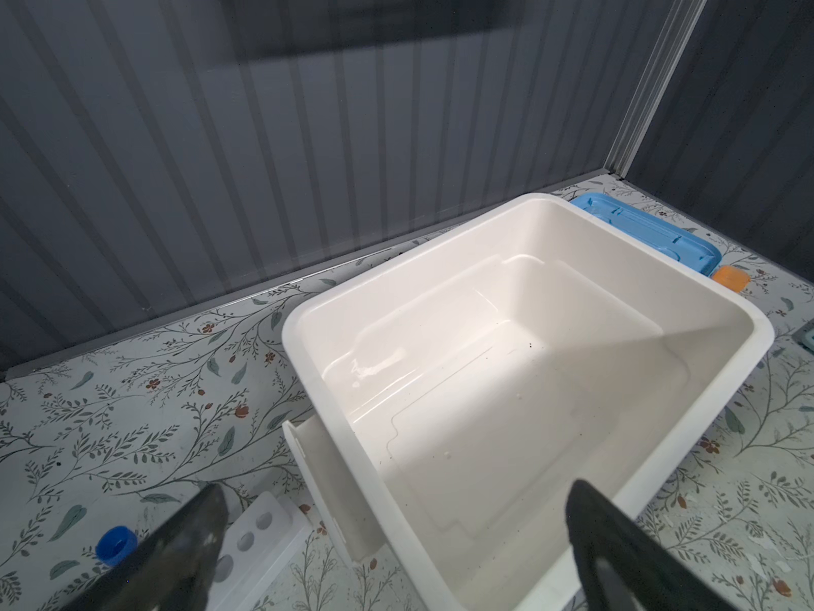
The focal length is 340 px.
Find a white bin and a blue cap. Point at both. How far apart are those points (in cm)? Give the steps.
White bin: pixel (531, 357), depth: about 44.6 cm
Blue cap: pixel (117, 542), depth: about 18.0 cm
Difference across the image: about 32.9 cm
Depth difference = 44.6 - 18.0 = 26.6 cm
Distance = sqrt(difference across the image^2 + depth difference^2) = sqrt(32.9^2 + 26.6^2) = 42.3 cm
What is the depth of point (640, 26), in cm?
61.0
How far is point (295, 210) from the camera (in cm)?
52.9
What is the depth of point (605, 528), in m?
0.08
